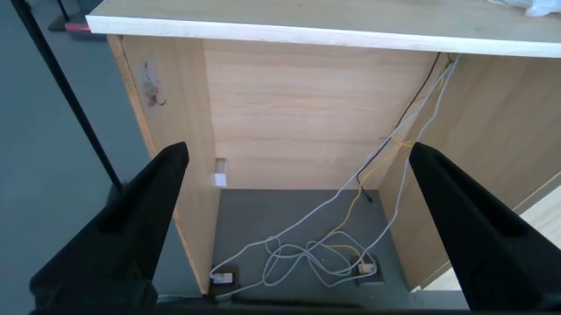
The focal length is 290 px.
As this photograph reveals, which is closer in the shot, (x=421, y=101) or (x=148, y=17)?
(x=148, y=17)

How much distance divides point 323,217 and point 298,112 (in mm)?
493

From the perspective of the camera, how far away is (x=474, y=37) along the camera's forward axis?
1.041 ft

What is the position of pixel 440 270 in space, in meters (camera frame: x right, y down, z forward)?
(0.506, 0.350, 0.954)

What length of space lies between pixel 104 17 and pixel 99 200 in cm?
120.1

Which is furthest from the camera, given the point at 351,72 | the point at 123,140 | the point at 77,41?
the point at 77,41

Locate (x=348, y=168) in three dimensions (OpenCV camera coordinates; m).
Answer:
(0.282, 0.029, 1.270)

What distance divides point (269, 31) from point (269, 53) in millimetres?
607

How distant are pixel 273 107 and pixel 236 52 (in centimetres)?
22.6

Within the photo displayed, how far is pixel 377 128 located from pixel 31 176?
4.937 feet

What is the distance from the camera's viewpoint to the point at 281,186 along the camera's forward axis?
1.347m

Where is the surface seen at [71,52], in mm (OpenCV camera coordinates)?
(-1332, -693, 1872)

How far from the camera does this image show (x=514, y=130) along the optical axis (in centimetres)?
70.1

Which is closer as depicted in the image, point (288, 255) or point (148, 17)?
point (148, 17)

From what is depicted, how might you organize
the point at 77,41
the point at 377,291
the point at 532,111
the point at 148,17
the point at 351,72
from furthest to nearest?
the point at 77,41 > the point at 377,291 > the point at 351,72 > the point at 532,111 > the point at 148,17

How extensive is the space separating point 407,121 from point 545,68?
1.502 ft

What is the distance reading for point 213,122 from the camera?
1.044 metres

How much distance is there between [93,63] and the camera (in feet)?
5.934

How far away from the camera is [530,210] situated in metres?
0.671

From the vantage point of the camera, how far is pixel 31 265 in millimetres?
1100

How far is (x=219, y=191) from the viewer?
1272mm

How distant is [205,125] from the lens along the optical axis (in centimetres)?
90.6

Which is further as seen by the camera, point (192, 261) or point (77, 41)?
point (77, 41)
